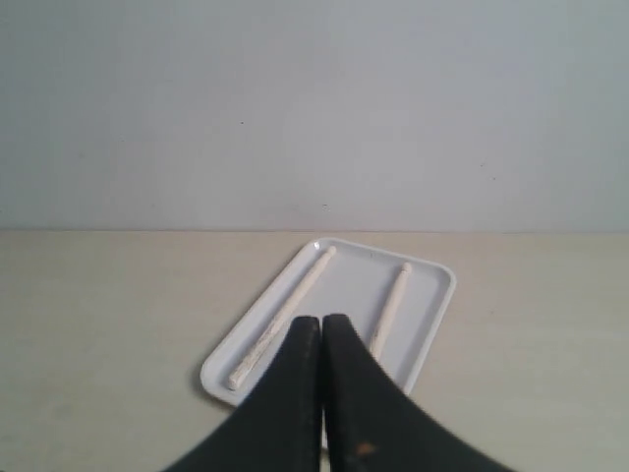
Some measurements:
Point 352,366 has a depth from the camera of nine centimetres.
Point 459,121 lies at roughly fifty-four centimetres from the camera.
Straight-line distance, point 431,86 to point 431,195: fourteen centimetres.
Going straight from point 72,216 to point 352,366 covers seventy-four centimetres.
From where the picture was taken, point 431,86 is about fifty-two centimetres away.
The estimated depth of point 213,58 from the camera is fifty-five centimetres.
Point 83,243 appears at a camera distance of seventy-one centimetres.
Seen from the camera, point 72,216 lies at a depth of seventy-three centimetres.
